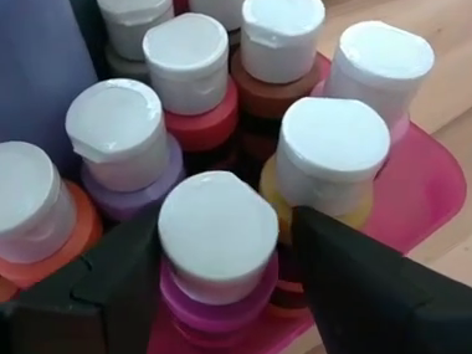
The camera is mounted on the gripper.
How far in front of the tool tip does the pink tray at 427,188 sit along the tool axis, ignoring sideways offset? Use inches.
1.1 inches
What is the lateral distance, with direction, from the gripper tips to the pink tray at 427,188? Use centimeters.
right 7.0 centimeters
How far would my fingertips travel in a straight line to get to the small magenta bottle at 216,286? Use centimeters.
2.4 centimeters
